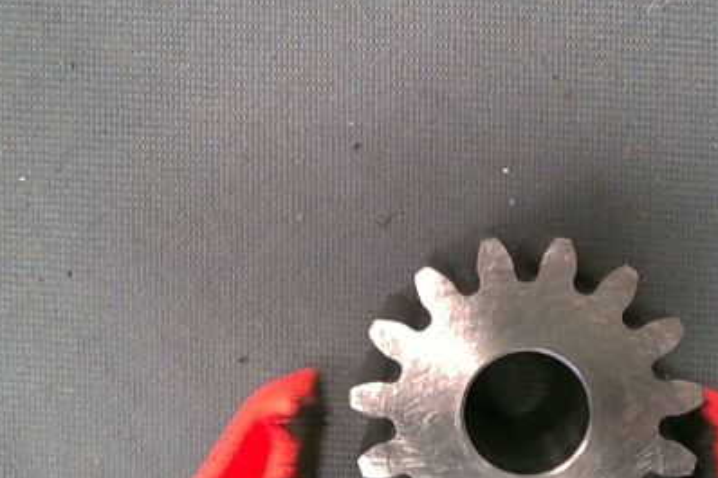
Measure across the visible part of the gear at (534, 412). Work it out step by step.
True span ≈ 4.0 cm
Edge pixels: (359, 412), (686, 412)
Span in pixels = 686 - 359 = 327 px
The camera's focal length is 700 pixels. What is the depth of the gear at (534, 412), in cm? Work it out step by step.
Depth = focal length * true span / span in pixels = 700 * 4.0 / 327 = 8.6 cm
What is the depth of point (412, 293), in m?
0.104
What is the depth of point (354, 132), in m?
0.105
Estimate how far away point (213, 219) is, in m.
0.105
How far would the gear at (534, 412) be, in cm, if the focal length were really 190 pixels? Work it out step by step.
Depth = focal length * true span / span in pixels = 190 * 4.0 / 327 = 2.3 cm
